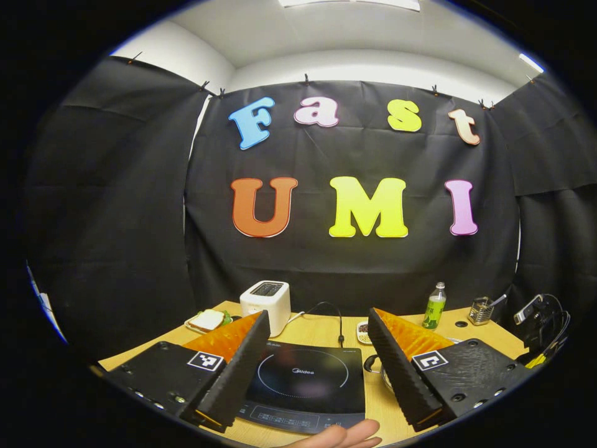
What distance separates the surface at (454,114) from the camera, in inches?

27.1 inches

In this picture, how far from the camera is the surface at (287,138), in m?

0.844 metres

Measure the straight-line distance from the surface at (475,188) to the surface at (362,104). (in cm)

73.6 centimetres

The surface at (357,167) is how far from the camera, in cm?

79.4 centimetres

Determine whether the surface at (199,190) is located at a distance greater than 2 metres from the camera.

No

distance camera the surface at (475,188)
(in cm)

65.0 centimetres

